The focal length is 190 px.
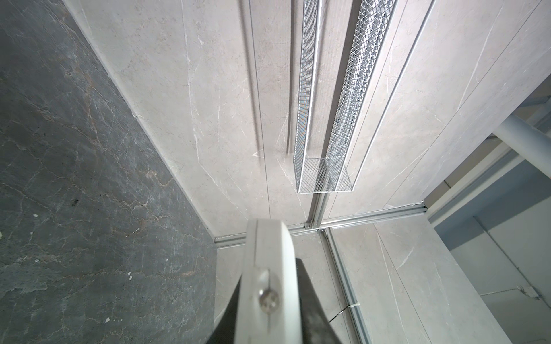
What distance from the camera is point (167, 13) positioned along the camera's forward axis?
275 millimetres

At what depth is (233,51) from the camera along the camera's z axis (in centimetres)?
32.3

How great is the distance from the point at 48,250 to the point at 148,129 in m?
0.259

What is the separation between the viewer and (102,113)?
0.872 ft

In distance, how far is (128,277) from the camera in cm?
27.8

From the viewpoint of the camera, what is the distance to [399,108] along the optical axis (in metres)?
0.465

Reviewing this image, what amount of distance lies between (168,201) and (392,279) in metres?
0.828

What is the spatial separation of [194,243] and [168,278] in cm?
15.7

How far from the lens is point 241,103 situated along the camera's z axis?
39.3cm

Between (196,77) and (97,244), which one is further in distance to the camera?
(196,77)

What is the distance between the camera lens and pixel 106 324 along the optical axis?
23.4 cm

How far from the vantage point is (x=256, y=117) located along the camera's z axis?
1.391 feet

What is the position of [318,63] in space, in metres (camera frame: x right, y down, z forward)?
(0.080, -0.175, 0.359)

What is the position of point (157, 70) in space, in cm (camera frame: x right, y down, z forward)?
(-19.8, -14.6, 32.3)

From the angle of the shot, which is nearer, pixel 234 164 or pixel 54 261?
pixel 54 261

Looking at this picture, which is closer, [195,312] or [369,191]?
[195,312]

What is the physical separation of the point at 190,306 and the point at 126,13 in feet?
1.830

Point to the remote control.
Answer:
(268, 243)
